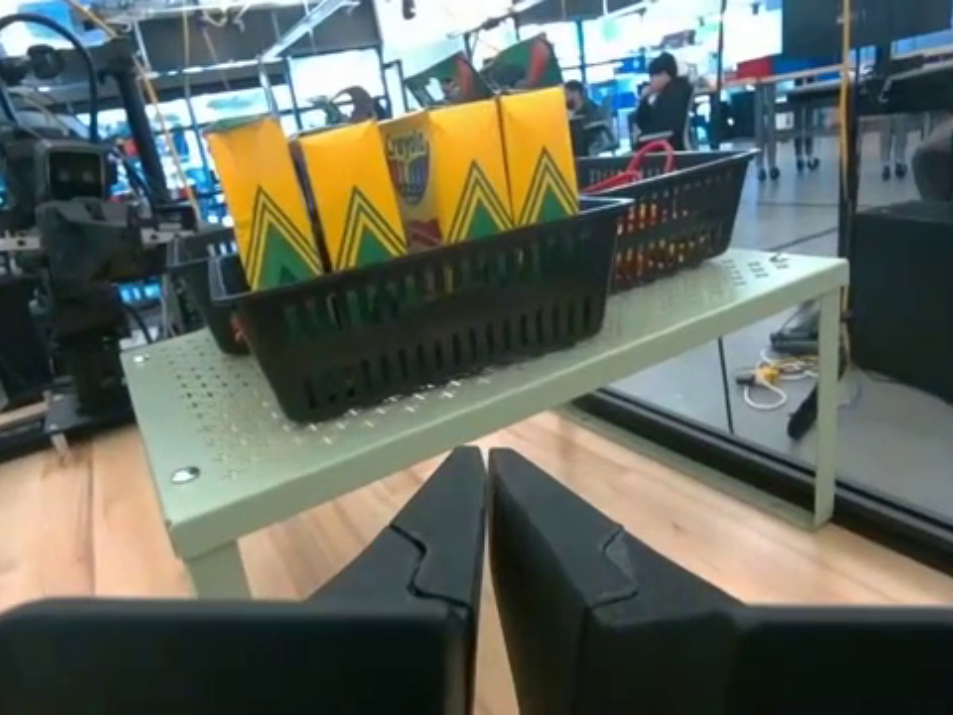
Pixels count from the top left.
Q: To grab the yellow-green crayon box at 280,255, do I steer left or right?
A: left
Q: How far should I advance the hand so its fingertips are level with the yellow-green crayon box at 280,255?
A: ~12.7 centimeters
